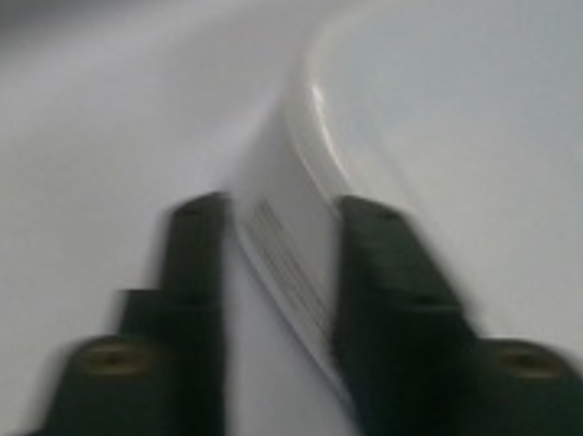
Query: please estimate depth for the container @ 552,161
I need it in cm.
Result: About 16 cm.
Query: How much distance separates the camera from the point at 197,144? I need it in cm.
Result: I'd say 21 cm.
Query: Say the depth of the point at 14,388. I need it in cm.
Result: Around 16 cm.
